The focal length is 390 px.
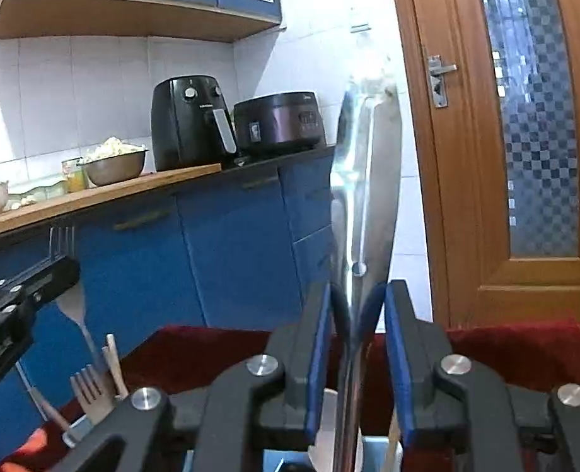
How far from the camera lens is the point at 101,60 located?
1.13 metres

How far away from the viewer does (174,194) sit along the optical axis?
0.85 m

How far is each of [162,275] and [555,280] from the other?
3.981ft

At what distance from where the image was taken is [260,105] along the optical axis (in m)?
1.28

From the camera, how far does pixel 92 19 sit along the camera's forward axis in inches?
37.09

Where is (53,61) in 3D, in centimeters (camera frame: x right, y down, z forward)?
(-79.7, -52.2, 98.9)

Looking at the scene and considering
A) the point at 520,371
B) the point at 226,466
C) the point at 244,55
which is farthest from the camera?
the point at 244,55

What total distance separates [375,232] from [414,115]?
1256mm

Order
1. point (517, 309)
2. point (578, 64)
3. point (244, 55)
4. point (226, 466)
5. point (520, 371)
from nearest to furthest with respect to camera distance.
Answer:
point (226, 466) < point (520, 371) < point (578, 64) < point (517, 309) < point (244, 55)

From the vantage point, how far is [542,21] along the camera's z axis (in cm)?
87.5

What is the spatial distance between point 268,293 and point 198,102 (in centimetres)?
59.9

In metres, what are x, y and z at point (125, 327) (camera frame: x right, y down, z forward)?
(-0.349, 0.196, 0.747)

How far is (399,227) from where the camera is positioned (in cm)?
140.6

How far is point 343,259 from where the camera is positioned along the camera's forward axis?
11.4 centimetres

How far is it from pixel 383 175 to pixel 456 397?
0.07 m

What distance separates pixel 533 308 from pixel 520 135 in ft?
2.03

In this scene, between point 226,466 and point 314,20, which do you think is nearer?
point 226,466

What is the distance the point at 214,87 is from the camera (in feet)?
3.74

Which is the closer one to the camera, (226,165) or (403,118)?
(226,165)

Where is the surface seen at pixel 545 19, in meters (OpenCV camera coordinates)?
(0.776, -0.667, 0.867)

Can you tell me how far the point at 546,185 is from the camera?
1.04 metres

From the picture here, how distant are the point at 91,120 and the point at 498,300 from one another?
1.54 m

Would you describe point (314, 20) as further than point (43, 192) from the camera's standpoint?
Yes
